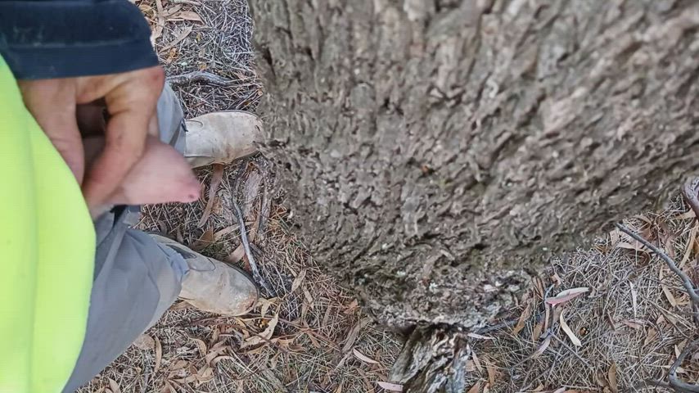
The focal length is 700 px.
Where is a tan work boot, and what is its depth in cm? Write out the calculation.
Pixel: (214, 282)
Opposite edges: (151, 235), (251, 309)
Size in the image = √((251 - 151)² + (309 - 235)²) = 124 px
Physical size ≈ 25.5 cm
Depth = focal length · physical size / size in the image = 700 · 25.5 / 124 = 144.0 cm
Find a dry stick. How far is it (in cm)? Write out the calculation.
Pixel: (244, 232)
Opposite edges: (241, 163), (267, 294)
Size in the image = √((267 - 241)² + (294 - 163)²) = 134 px
Physical size ≈ 28.9 cm
Depth = focal length · physical size / size in the image = 700 · 28.9 / 134 = 151.0 cm
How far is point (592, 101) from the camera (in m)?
0.699
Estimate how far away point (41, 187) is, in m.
0.765
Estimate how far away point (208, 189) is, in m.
1.532
